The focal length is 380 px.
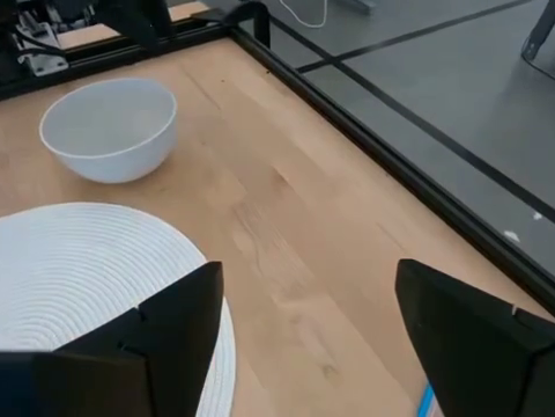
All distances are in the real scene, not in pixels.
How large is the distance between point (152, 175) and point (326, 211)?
0.698 ft

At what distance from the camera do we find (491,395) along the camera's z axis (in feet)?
0.221

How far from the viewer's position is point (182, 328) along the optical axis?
7.2cm

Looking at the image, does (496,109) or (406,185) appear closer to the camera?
(406,185)

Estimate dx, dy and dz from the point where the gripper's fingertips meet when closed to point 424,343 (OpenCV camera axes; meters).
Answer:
(0.027, 0.013, -0.019)

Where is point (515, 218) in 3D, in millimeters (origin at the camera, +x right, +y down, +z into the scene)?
(926, 39, 1463)

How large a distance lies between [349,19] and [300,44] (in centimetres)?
52.6

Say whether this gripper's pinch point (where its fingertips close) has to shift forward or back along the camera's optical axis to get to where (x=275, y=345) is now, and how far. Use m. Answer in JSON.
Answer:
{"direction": "forward", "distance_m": 0.204}

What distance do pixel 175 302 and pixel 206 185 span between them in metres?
0.368

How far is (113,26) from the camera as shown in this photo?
16.11 inches

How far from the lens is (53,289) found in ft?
1.135

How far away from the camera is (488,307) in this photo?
0.074 metres

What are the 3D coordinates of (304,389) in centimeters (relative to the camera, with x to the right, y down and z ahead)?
(2.1, 14.1, 29.1)

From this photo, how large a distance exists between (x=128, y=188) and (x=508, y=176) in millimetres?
1660

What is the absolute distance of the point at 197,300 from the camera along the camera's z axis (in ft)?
0.263

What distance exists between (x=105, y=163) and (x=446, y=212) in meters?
0.356

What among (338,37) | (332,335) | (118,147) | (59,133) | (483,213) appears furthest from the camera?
(338,37)

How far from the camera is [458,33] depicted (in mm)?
2524

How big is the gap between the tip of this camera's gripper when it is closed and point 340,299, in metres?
0.245

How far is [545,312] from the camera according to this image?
33.2cm

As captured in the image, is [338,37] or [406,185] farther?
[338,37]

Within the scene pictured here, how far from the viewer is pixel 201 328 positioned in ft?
0.275

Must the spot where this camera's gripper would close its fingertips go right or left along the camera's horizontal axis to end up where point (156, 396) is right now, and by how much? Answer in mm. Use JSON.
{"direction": "left", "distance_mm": 29}

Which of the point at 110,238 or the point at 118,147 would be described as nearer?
the point at 110,238

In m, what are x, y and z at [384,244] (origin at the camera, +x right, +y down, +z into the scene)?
(0.108, 0.037, 0.381)

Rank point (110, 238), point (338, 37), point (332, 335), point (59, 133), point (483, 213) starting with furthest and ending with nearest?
point (338, 37), point (483, 213), point (59, 133), point (110, 238), point (332, 335)

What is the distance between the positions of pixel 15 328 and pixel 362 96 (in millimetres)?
1980
